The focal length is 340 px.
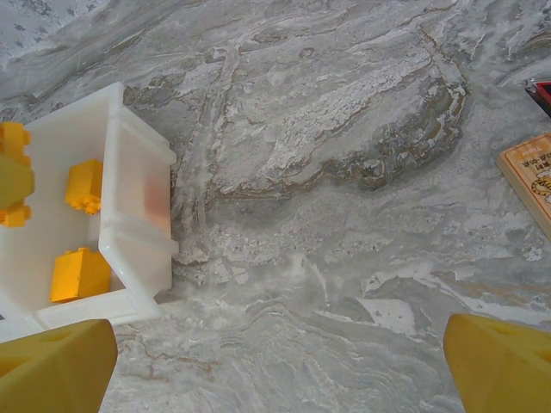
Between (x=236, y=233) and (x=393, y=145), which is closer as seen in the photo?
(x=393, y=145)

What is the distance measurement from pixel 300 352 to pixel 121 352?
154mm

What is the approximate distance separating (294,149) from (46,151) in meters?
0.224

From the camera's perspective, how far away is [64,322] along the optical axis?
0.826 ft

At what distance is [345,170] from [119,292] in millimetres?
186

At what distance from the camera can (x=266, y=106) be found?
0.997ft

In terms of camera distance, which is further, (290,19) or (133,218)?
(290,19)

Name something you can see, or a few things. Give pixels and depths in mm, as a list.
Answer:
- table (344, 216): 241 mm

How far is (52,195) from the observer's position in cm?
31.0

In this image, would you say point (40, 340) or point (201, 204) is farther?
point (201, 204)

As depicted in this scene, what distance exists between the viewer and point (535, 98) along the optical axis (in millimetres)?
218

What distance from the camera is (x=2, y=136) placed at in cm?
20.7

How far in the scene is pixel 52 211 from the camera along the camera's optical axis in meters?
0.305

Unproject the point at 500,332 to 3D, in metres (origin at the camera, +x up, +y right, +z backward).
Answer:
(-0.029, 0.052, -0.078)

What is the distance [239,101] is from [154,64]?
0.480 ft

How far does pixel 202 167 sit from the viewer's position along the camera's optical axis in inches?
12.12

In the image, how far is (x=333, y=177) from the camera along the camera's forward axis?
0.255 meters

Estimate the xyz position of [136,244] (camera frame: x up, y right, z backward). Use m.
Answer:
(-0.027, -0.098, -0.235)
